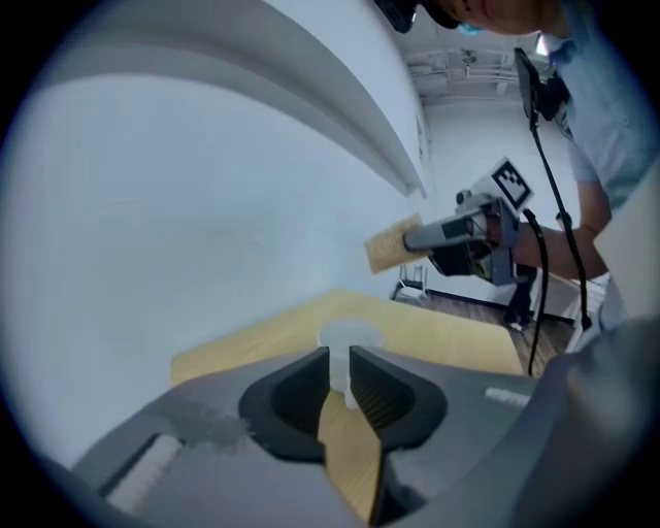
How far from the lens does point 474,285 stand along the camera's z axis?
1.717 m

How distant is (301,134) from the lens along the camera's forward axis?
0.400m

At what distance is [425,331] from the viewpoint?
0.351 m

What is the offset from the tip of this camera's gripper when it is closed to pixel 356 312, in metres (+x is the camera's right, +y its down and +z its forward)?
(0.065, 0.093, 0.358)

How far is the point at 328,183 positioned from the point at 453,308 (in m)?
2.110

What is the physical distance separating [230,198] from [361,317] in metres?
0.459

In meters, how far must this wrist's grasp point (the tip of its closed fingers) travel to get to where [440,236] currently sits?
0.146

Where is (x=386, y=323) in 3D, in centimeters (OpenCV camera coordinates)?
(14.8, 15.9, 40.5)

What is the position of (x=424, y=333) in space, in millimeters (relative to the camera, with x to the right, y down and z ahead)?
(231, 171, 342)

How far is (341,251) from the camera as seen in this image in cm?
66.2

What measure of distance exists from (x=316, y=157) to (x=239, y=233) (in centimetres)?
36.2

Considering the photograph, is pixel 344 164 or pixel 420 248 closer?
pixel 420 248

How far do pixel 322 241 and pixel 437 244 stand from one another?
0.435 metres

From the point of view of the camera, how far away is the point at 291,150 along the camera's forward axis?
15.26 inches

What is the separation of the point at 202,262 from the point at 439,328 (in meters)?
0.593

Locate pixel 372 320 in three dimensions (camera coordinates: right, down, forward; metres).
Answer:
(0.115, 0.155, 0.424)

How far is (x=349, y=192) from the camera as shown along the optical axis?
64.4cm

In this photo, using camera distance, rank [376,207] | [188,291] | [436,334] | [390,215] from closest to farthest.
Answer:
[188,291], [436,334], [376,207], [390,215]

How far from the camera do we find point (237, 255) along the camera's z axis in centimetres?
33.2

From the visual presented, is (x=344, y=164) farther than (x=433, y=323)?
Yes

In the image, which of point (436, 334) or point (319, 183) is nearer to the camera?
point (436, 334)

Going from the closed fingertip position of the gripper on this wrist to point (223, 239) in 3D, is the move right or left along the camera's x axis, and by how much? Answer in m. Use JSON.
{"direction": "left", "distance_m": 0.249}

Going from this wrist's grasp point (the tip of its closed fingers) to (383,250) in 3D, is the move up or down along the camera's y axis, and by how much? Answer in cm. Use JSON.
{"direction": "up", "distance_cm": 7.4}

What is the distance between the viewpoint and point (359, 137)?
0.644m

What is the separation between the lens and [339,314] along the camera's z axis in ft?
1.517

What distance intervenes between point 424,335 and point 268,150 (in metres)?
0.618

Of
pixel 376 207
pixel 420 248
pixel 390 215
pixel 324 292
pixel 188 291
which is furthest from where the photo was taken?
pixel 390 215
